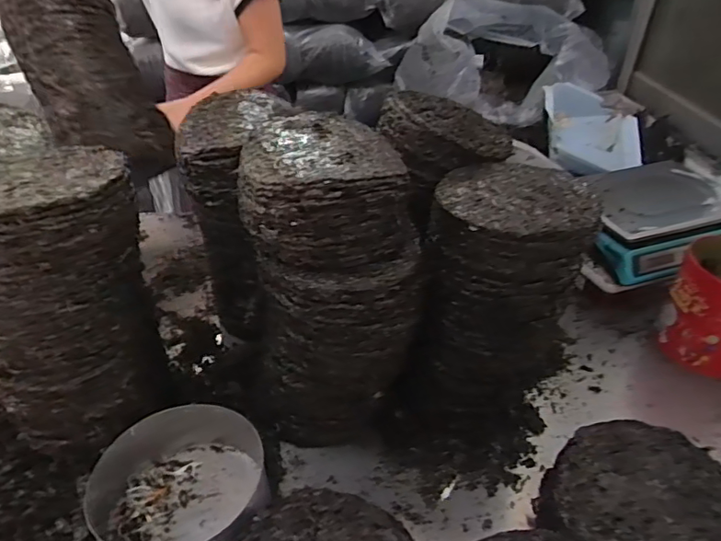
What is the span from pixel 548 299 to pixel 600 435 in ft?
0.617

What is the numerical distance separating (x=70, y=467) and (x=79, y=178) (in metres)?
0.393

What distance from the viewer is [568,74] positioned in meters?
1.634

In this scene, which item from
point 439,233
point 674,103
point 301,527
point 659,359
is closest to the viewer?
point 301,527

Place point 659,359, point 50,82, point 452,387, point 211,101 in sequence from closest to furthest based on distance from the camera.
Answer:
point 452,387, point 211,101, point 659,359, point 50,82

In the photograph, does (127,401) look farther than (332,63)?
No

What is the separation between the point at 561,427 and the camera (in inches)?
30.66

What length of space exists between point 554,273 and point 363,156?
260 mm

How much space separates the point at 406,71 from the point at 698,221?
3.054 ft

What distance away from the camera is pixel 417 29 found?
1.667 meters

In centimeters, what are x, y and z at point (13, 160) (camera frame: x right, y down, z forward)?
(-41.5, -13.1, 62.9)

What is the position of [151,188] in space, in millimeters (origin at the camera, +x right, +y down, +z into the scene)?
(-602, -237, 1508)

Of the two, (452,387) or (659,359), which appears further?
(659,359)

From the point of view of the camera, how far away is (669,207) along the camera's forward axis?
1.150m

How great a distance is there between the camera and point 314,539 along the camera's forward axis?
547 mm

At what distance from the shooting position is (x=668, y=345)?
2.896 ft

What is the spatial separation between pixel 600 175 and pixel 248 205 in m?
1.012

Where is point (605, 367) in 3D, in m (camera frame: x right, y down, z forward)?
(0.421, 0.167, 0.880)

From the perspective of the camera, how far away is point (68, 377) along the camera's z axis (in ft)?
2.029

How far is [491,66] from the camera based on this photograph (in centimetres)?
168.4

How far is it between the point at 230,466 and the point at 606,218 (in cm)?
78.5

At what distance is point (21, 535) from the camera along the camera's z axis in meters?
0.633

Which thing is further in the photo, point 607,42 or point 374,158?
point 607,42
